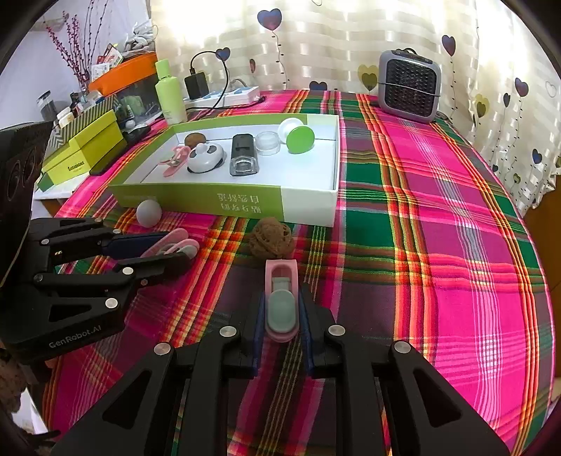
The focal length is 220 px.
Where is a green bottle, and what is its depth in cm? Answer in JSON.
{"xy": [168, 89], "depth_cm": 30.5}
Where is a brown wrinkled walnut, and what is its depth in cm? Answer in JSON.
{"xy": [271, 241], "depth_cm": 12.8}
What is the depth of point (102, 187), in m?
0.261
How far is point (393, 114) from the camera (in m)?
0.313
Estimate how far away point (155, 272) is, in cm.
11.8
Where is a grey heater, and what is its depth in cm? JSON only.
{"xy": [410, 78], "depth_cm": 24.3}
